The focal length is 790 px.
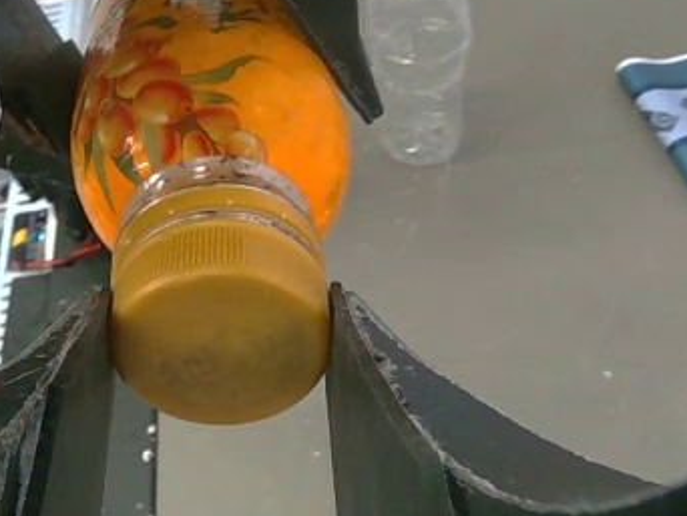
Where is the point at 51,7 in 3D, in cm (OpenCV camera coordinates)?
(-28.0, -24.1, 71.5)

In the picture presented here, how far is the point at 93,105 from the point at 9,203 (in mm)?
498

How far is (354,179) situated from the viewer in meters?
0.595

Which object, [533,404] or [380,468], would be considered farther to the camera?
[533,404]

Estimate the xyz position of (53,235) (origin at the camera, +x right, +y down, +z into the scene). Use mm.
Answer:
(-223, -17, 584)

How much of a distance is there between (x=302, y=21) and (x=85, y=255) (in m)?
0.446

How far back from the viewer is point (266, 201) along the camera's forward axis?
141 mm

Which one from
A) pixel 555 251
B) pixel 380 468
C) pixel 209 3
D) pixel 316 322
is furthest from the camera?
pixel 555 251

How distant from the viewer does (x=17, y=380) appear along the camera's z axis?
9.7 centimetres

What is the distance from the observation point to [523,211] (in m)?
0.570

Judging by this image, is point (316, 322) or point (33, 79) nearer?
point (316, 322)

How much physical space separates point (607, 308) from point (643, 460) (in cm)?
9.7

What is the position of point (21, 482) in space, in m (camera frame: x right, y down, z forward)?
(-0.027, 0.019, 0.064)

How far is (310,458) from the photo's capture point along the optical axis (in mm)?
89

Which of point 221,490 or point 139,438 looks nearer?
point 139,438

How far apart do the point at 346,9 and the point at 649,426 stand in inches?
15.88

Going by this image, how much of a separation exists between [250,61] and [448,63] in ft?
1.227

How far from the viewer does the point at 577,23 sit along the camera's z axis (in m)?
0.651

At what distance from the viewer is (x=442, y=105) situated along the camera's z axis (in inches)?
21.35

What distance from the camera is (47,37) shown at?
0.191 meters

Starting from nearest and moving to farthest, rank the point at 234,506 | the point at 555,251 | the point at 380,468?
1. the point at 380,468
2. the point at 234,506
3. the point at 555,251

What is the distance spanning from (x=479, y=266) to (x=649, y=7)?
0.277 m

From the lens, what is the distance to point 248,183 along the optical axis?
0.469ft
